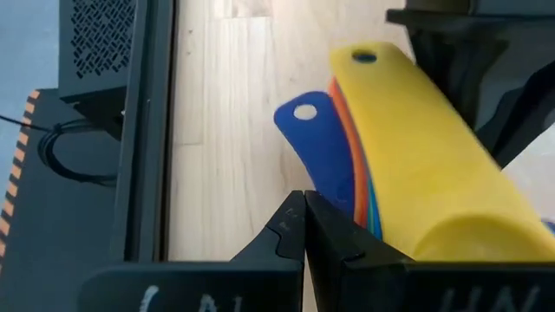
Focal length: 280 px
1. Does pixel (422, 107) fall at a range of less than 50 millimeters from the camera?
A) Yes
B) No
B) No
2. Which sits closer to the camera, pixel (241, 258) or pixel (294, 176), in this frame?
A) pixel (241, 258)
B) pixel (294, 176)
A) pixel (241, 258)
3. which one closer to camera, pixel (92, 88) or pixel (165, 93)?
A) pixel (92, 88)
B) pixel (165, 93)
B) pixel (165, 93)
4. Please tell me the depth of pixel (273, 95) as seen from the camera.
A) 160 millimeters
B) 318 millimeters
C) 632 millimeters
A) 160 millimeters
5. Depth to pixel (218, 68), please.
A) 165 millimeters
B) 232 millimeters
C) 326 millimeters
A) 165 millimeters
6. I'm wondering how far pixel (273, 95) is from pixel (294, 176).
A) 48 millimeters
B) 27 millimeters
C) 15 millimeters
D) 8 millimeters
A) 48 millimeters
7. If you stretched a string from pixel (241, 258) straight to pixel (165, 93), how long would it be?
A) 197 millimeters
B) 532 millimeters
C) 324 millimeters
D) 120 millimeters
D) 120 millimeters
